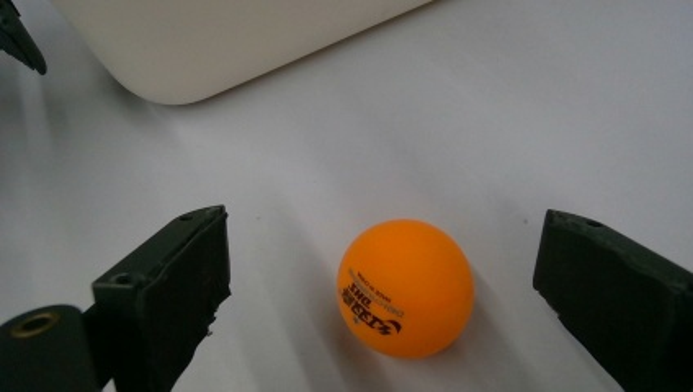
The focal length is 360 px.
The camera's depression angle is 59 deg.
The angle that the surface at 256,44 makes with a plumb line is 2 deg.
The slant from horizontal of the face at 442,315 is 47 deg.
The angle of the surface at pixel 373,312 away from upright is 49 deg.
